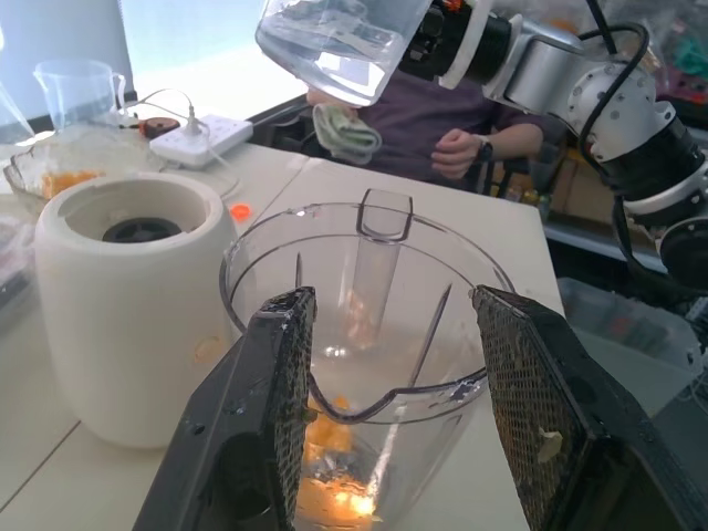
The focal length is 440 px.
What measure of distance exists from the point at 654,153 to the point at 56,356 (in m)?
0.418

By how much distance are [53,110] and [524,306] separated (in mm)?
748

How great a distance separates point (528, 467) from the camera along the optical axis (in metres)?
0.073

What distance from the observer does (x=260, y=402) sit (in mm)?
62

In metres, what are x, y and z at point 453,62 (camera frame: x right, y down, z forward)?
(0.069, -0.142, 0.300)

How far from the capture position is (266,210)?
1.980 ft

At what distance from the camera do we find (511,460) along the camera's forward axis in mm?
81

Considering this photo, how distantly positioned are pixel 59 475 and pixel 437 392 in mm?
276

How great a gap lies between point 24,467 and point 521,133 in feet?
3.332

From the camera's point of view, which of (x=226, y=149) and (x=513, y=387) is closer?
(x=513, y=387)

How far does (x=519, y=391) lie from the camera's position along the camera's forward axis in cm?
7.7

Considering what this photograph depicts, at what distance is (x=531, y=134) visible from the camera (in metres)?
0.988

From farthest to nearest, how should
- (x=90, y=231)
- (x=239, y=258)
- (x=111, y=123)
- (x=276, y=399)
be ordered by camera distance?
(x=111, y=123)
(x=90, y=231)
(x=239, y=258)
(x=276, y=399)

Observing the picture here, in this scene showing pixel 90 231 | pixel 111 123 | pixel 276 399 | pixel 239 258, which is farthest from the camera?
pixel 111 123

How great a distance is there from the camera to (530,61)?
11.98 inches

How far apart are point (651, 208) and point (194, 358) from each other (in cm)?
34.1

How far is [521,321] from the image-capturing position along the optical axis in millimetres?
77

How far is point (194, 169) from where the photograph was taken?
67.0 centimetres

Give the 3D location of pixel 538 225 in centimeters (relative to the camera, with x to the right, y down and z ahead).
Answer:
(30.0, -6.9, 70.7)

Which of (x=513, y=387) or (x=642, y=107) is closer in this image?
(x=513, y=387)

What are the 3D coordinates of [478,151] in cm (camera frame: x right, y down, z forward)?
(25.9, -24.1, 90.2)

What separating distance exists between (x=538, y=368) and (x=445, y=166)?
0.848 meters

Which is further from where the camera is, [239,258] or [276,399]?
[239,258]
